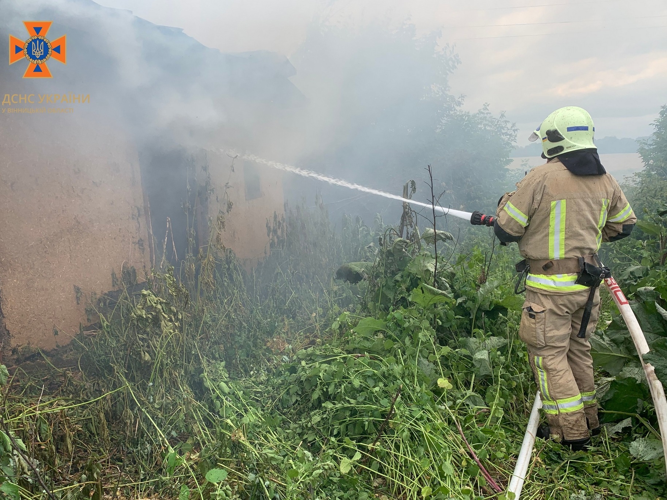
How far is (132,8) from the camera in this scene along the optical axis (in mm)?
4977

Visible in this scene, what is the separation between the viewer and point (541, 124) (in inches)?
109

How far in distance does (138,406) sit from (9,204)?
2.12 m

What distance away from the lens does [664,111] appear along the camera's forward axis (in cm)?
999

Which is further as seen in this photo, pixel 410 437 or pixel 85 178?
pixel 85 178

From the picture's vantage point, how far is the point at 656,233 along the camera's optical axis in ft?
14.4

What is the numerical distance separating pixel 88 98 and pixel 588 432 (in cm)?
490

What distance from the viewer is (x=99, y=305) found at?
4.23 m

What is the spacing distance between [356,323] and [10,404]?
2428 millimetres

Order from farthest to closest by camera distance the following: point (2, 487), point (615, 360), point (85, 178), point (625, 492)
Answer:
point (85, 178) → point (615, 360) → point (625, 492) → point (2, 487)

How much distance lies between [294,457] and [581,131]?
250 centimetres

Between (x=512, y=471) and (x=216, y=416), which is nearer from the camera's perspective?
(x=512, y=471)

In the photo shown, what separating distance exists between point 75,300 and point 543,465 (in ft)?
12.9

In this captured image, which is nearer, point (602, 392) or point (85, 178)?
point (602, 392)

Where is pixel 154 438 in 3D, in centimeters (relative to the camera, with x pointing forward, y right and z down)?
(270, -108, 114)

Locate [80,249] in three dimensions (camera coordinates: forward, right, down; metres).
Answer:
(4.13, -2.33, 0.00)

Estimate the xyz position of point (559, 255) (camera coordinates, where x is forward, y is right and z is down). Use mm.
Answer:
(2617, 1345, 35)

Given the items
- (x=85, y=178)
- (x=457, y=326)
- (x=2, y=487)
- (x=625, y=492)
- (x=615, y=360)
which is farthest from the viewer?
(x=85, y=178)

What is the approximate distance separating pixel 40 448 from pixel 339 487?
5.36 feet

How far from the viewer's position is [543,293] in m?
2.67

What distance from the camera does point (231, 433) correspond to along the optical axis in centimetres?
263

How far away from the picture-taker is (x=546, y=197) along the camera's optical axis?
2.60m

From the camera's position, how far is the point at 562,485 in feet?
7.67
